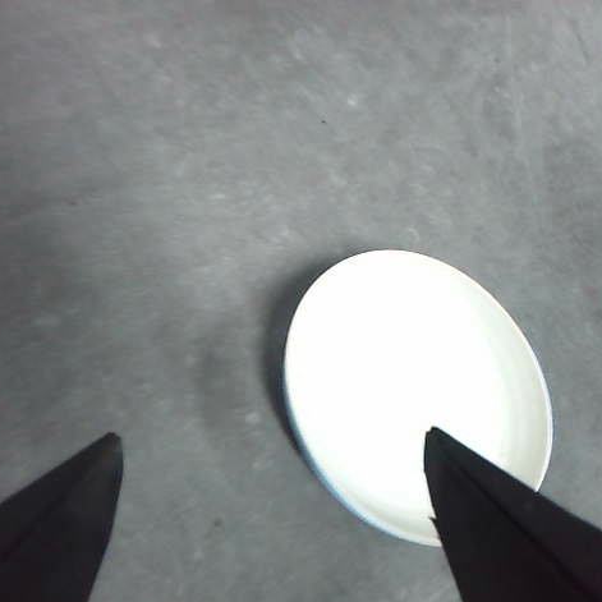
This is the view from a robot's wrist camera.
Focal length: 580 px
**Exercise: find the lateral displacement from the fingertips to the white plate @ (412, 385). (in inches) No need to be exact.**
4 inches right

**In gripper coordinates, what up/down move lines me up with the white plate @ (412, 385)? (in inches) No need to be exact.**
5 inches down

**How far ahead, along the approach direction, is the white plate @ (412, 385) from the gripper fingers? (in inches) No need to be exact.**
11 inches

